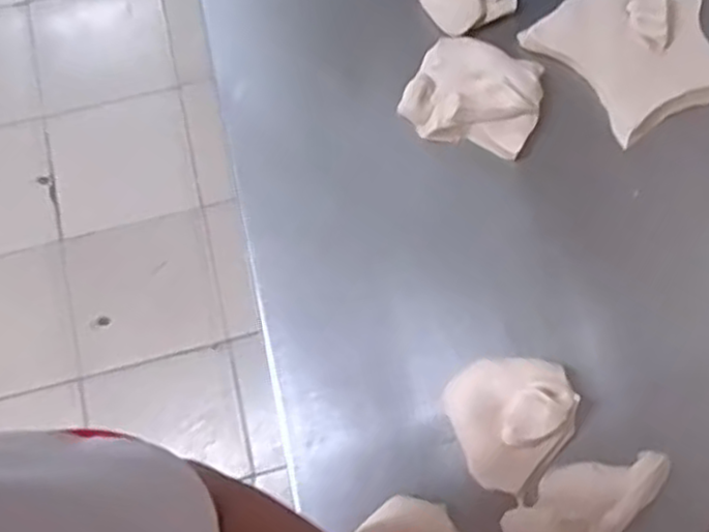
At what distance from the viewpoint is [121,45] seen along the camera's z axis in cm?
185.1

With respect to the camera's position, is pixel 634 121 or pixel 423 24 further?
pixel 423 24

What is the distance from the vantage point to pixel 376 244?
2.483ft

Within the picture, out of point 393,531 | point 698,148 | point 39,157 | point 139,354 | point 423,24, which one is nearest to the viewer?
point 393,531

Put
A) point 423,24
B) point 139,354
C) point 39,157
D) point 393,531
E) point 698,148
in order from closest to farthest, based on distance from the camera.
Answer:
point 393,531
point 698,148
point 423,24
point 139,354
point 39,157

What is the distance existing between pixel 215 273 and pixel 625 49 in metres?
1.09

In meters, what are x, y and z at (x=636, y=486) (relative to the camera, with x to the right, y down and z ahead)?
(0.246, 0.194, 0.616)

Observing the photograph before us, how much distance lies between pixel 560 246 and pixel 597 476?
0.23 metres

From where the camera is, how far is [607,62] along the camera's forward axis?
0.75 meters

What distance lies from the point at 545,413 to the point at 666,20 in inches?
16.90

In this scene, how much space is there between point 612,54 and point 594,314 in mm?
279

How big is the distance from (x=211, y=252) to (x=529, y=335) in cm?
102.3

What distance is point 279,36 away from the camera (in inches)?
31.90

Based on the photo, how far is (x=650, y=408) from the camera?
70.1 centimetres

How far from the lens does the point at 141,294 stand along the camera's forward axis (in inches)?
65.45

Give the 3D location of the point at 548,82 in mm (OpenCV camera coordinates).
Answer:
(203, -193, 750)

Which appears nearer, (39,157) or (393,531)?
(393,531)

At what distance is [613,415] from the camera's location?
69.9 centimetres

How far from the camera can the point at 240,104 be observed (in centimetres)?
78.4

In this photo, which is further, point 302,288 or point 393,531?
point 302,288

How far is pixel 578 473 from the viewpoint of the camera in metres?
0.63

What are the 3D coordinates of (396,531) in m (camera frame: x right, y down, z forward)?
(0.039, 0.230, 0.648)

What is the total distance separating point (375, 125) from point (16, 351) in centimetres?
114.7
